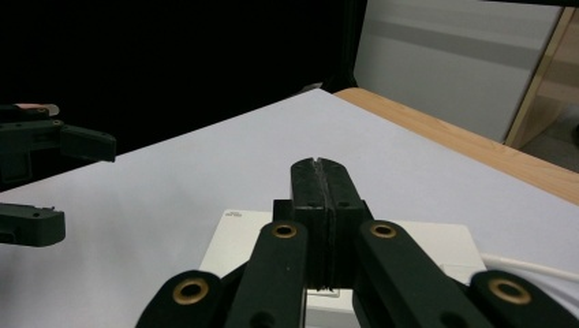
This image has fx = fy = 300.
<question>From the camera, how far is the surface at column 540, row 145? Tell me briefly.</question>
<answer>Estimated at 54.9 inches.</answer>
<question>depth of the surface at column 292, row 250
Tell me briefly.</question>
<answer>Depth: 2.5 inches.</answer>
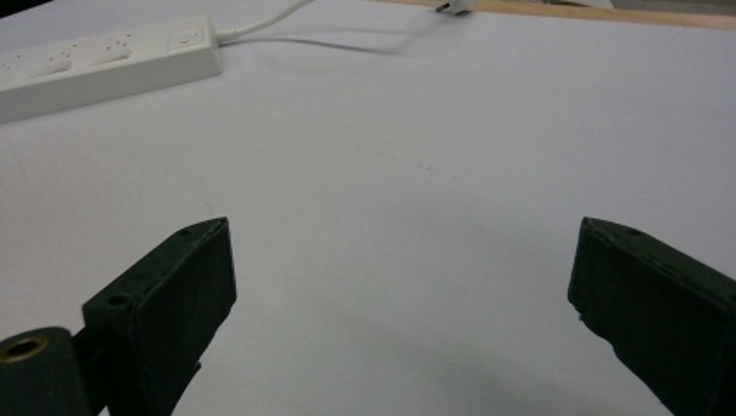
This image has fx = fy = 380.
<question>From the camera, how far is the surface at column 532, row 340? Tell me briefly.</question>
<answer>Estimated at 5.2 inches.</answer>
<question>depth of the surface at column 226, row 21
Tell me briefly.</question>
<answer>Depth: 15.8 inches.</answer>
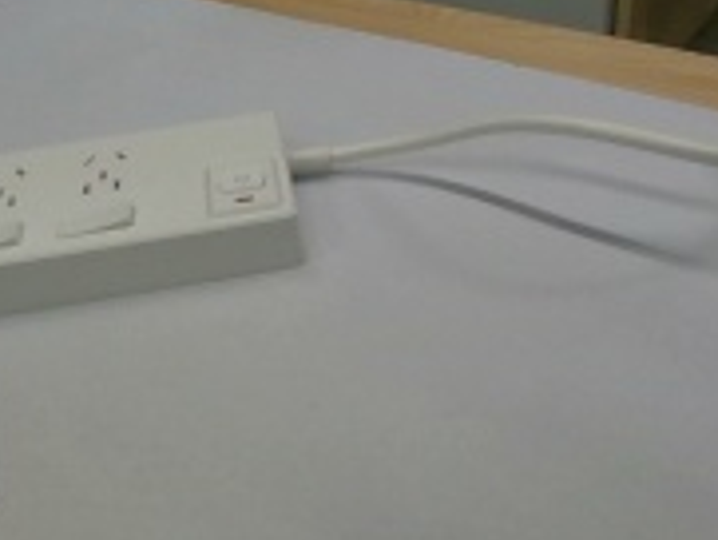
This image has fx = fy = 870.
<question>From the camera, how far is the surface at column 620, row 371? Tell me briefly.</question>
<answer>Estimated at 11.0 inches.</answer>
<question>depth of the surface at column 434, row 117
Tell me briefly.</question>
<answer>Depth: 16.5 inches.</answer>
